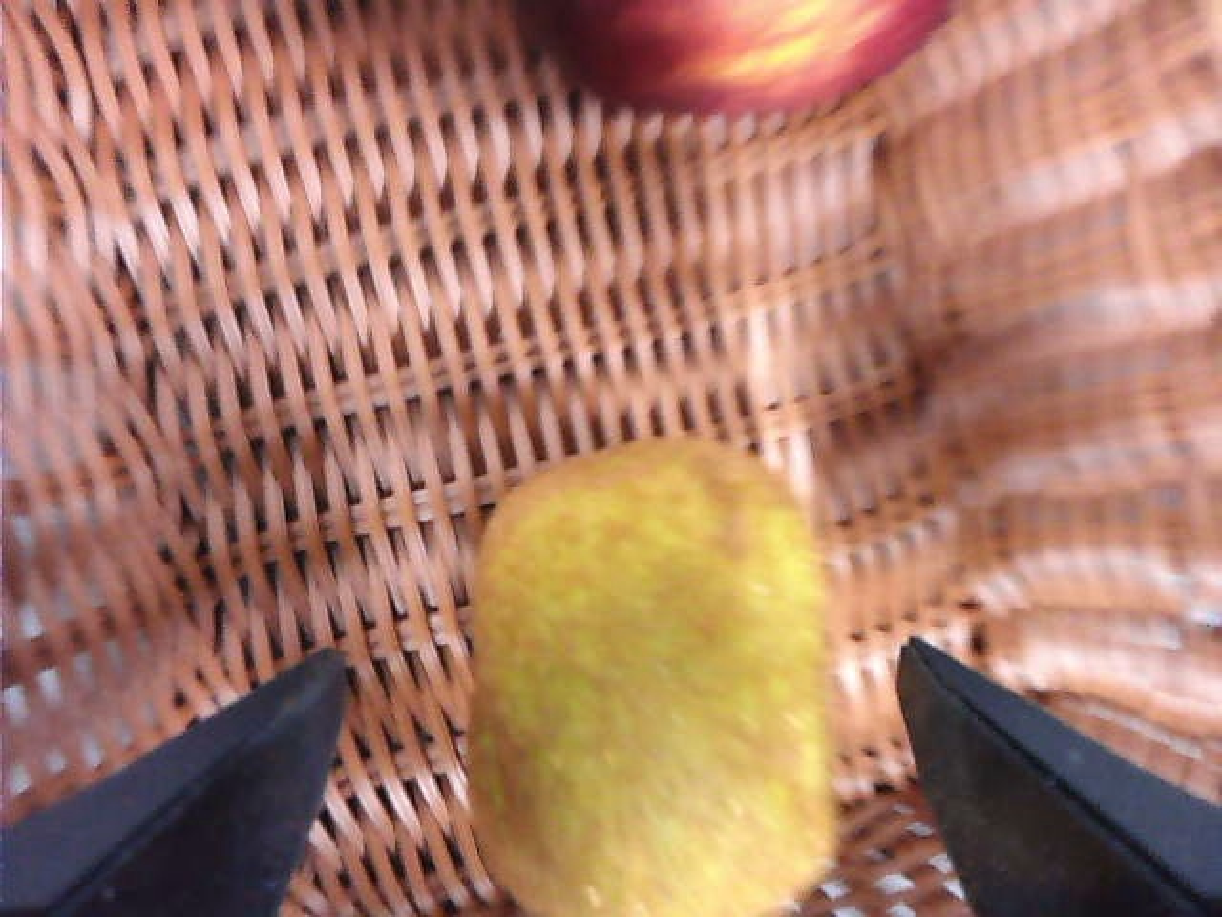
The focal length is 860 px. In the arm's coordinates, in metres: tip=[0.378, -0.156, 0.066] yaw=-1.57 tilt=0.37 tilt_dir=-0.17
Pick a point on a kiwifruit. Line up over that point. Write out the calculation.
Kiwifruit: at (650, 669)
Spot straight below the gripper: (633, 668)
Offset right in the image ≈ 0.001 m
Offset up in the image ≈ 0.004 m
Image right, in the arm's axes = (cos(yaw), sin(yaw)) = (cos(-1.57), sin(-1.57)) = (0.001, -1.000)
Image up, in the arm's axes = (-sin(yaw), cos(yaw)) = (1.000, 0.001)
Move = offset right × image right + offset up × image up = 0.001 × (0.001, -1.000) + 0.004 × (1.000, 0.001) = (0.004, -0.001) m
Target = tip + move = (0.378, -0.156) + (0.004, -0.001) = (0.382, -0.157) m
Length of the move = √(0.004² + (-0.001)²) = 0.004 m
Already lined up (within 0.02 m)? 0.004 < 0.02, so yes
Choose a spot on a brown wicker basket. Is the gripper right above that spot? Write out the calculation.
Brown wicker basket: at (287, 287)
Spot straight below the gripper: (633, 668)
Offset right in the image ≈ -0.056 m
Offset up in the image ≈ 0.060 m
Image right, in the arm's axes = (cos(yaw), sin(yaw)) = (cos(-1.57), sin(-1.57)) = (0.001, -1.000)
Image up, in the arm's axes = (-sin(yaw), cos(yaw)) = (1.000, 0.001)
Move = offset right × image right + offset up × image up = -0.056 × (0.001, -1.000) + 0.060 × (1.000, 0.001) = (0.060, 0.056) m
Target = tip + move = (0.378, -0.156) + (0.060, 0.056) = (0.438, -0.100) m
Length of the move = √(0.060² + 0.056²) = 0.082 m
Lined up (within 0.02 m)? 0.082 ≥ 0.02, so no
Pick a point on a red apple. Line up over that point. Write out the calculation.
Red apple: at (736, 39)
Spot straight below the gripper: (633, 668)
Offset right in the image ≈ 0.013 m
Offset up in the image ≈ 0.083 m
Image right, in the arm's axes = (cos(yaw), sin(yaw)) = (cos(-1.57), sin(-1.57)) = (0.001, -1.000)
Image up, in the arm's axes = (-sin(yaw), cos(yaw)) = (1.000, 0.001)
Move = offset right × image right + offset up × image up = 0.013 × (0.001, -1.000) + 0.083 × (1.000, 0.001) = (0.083, -0.013) m
Target = tip + move = (0.378, -0.156) + (0.083, -0.013) = (0.461, -0.169) m
Length of the move = √(0.083² + (-0.013)²) = 0.084 m
Already lined up (within 0.02 m)? 0.084 ≥ 0.02, so no
